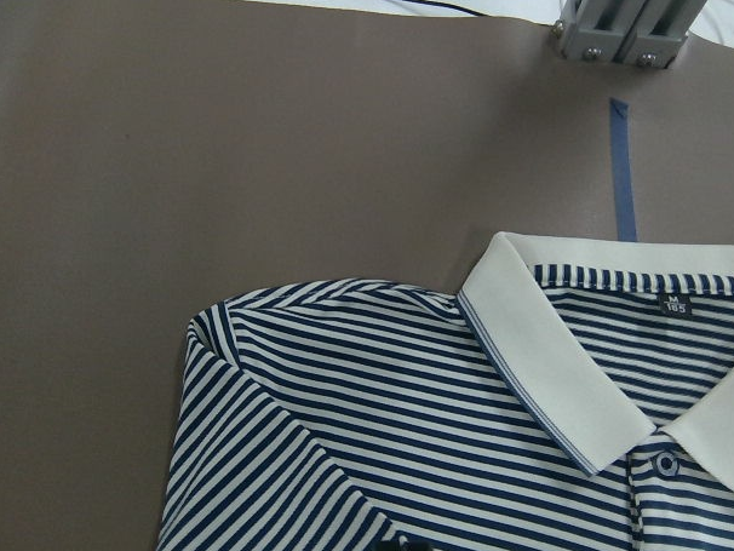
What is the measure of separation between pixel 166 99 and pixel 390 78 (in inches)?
5.24

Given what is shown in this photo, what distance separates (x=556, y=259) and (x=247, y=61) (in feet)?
0.709

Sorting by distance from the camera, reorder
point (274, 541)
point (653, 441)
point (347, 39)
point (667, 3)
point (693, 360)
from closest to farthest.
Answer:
point (274, 541) < point (653, 441) < point (693, 360) < point (667, 3) < point (347, 39)

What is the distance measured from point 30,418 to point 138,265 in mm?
84

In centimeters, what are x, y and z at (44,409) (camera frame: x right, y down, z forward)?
(-14.5, 6.1, 25.2)

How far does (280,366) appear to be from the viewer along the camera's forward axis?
0.260 m

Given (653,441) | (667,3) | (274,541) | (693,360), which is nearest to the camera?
(274,541)

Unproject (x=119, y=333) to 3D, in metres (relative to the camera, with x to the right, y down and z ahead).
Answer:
(-0.118, 0.028, 0.269)

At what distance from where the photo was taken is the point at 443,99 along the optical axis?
0.334m

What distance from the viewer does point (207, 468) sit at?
23.8 centimetres

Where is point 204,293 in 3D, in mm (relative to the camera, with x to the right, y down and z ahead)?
(-81, 9, 280)

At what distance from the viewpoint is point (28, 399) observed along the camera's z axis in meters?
0.254

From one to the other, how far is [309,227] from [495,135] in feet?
0.399

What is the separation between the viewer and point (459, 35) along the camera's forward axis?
0.356 m

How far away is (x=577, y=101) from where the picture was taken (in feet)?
1.104

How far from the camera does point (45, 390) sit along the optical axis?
25.6 cm

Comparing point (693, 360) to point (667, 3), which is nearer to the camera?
point (693, 360)

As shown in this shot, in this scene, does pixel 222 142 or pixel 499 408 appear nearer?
pixel 499 408

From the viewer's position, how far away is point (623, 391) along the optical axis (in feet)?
0.875

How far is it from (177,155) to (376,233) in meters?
0.120

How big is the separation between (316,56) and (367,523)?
265 millimetres

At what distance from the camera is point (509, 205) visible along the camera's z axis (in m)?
0.307

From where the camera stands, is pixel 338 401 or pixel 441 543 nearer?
pixel 441 543
